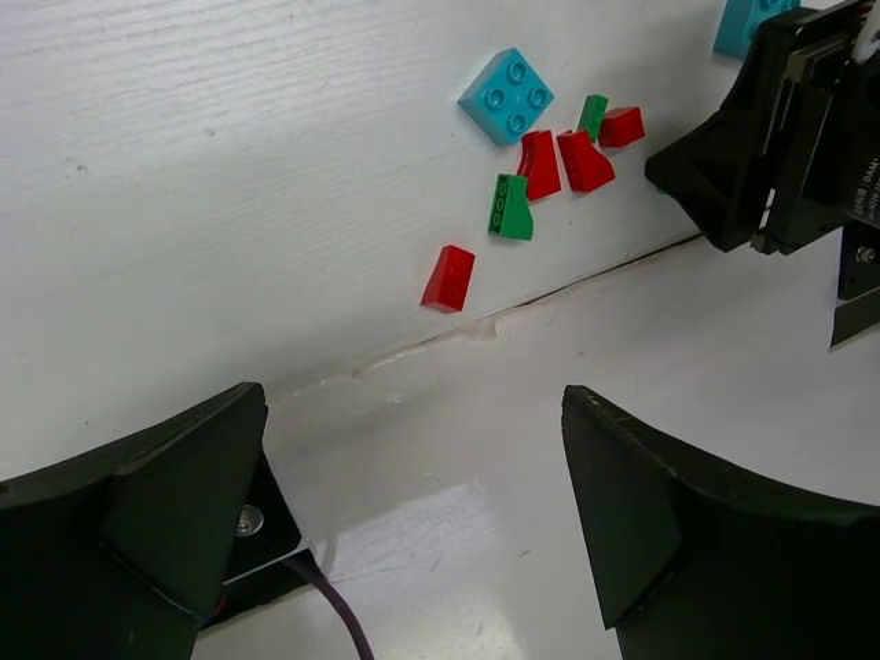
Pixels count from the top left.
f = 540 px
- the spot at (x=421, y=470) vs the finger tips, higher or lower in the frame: lower
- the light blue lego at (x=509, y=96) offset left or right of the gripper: 4.2 centimetres right
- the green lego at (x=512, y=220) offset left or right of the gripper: 4.7 centimetres right
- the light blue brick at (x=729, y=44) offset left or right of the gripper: 17.0 centimetres right
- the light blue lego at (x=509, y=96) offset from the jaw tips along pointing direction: 16.8 centimetres
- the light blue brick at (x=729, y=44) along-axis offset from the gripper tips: 23.2 centimetres
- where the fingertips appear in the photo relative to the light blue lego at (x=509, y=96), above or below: below
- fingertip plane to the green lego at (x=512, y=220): 14.3 centimetres
